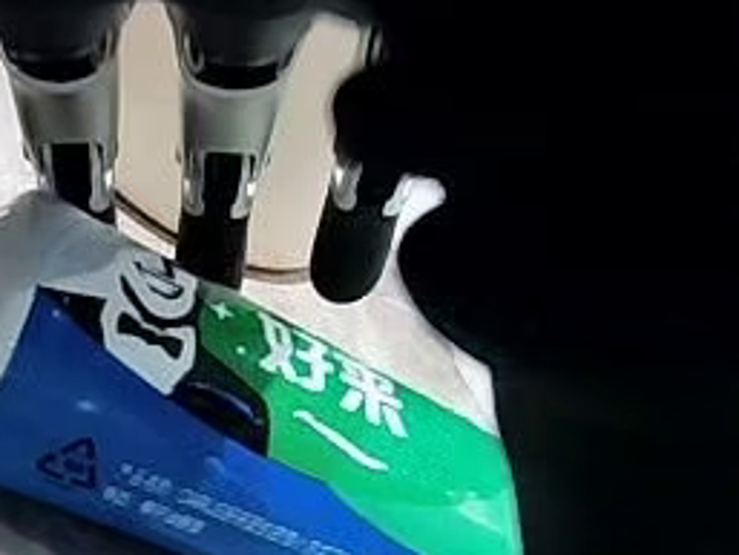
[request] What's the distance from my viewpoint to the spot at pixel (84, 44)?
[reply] Depth: 137 mm.
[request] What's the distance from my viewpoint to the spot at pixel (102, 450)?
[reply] Depth: 148 mm.
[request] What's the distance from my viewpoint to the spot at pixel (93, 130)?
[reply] Depth: 162 mm.
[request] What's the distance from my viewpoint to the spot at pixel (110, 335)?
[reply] Depth: 151 mm.
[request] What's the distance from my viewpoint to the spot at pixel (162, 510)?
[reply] Depth: 147 mm.
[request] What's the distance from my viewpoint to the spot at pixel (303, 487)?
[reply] Depth: 155 mm.
